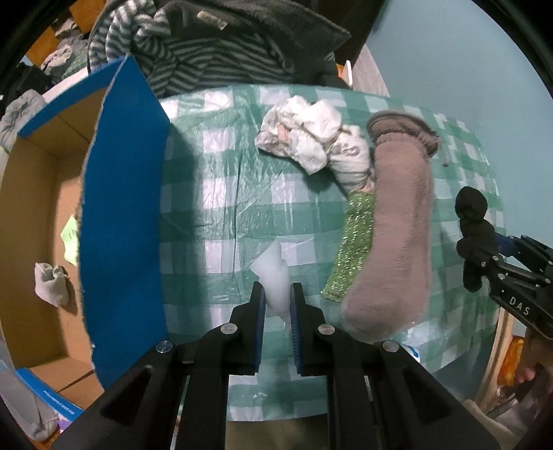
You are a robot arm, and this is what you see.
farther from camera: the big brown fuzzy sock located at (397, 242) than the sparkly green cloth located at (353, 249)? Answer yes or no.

No.

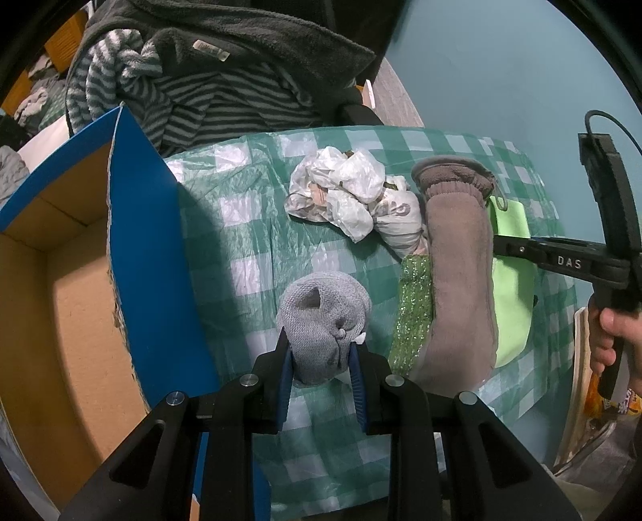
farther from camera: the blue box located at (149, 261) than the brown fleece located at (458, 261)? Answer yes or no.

No.

